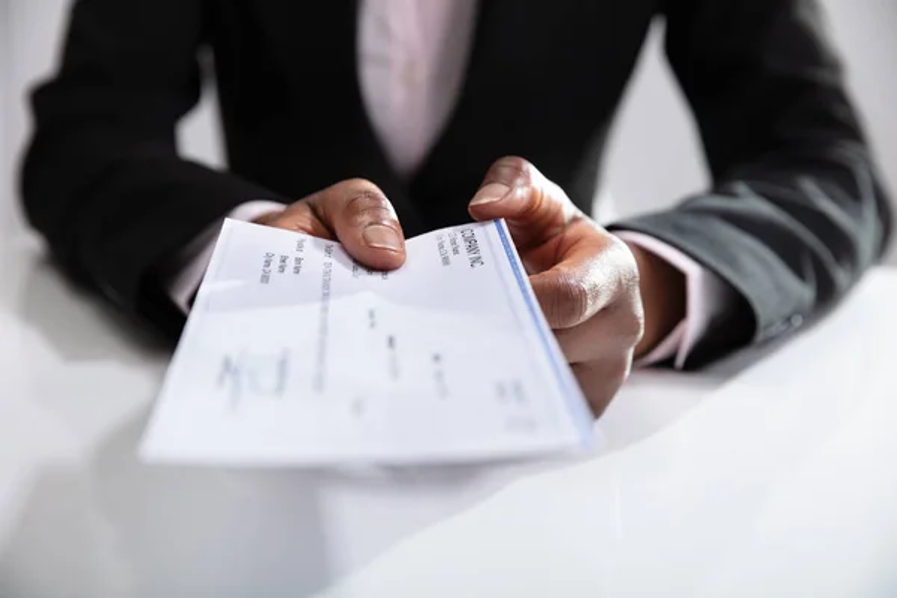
**how far away is the paper document at pixel 367,359 from the camera in this shot
Give it in meters. Return JSON.**
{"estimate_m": 0.233}

